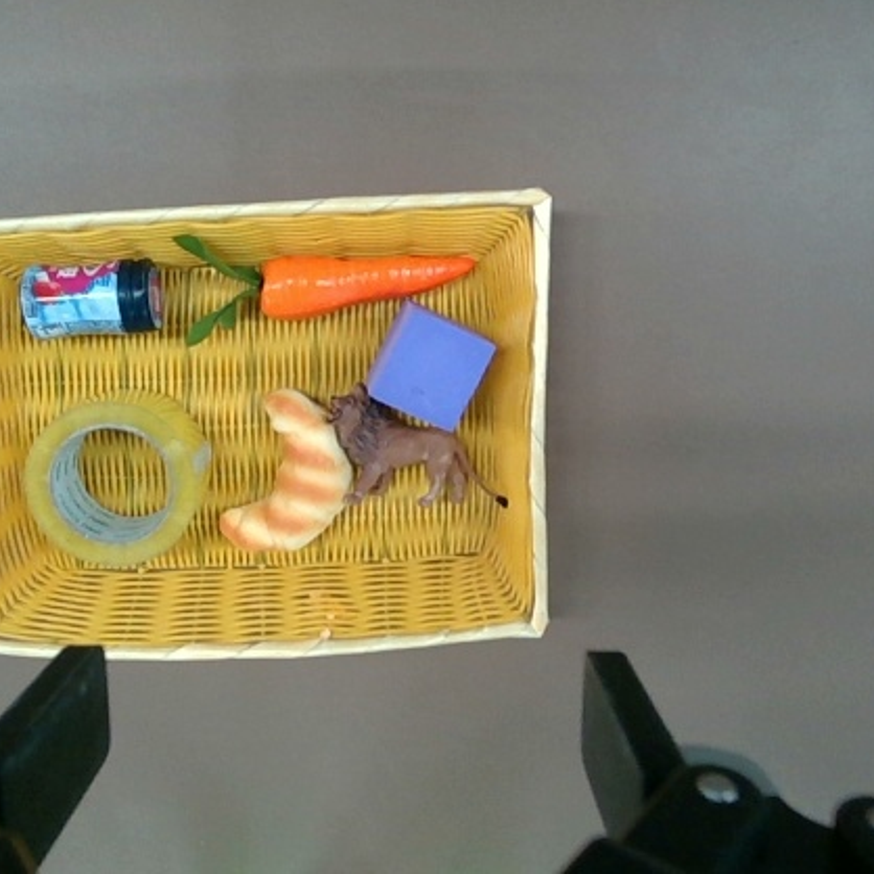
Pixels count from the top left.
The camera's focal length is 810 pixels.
If a person described the orange carrot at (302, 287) as being to the left of the tape here, did they get it right?
no
If the image is read out row by row starting from the top, is the orange carrot reached before the tape?
yes
If a gripper carried one of them right in front of its camera, which would leave less of the scene visible, the tape or the yellow basket at (398, 571)?
the yellow basket
To get rid of the orange carrot with a single half-width crop, which side should I cut away, right or left?
left
If the camera can't move and both are equally far away, which of the tape or the yellow basket at (398, 571) would need a more wide-angle setting to fill the picture?
the yellow basket
With y measured upward from the image's bottom edge, which of the orange carrot or the tape comes first when sorting by y descending?
the orange carrot
